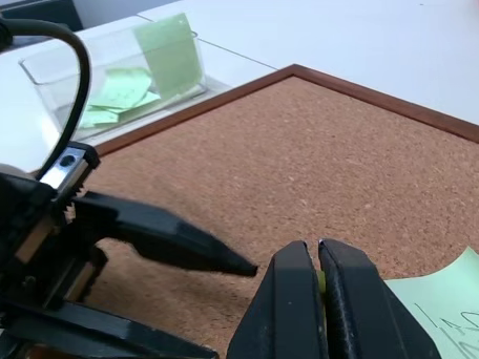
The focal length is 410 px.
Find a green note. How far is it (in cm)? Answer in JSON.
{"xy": [166, 40], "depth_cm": 35.9}
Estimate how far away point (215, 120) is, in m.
0.33
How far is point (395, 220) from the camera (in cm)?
21.4
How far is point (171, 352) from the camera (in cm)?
13.9
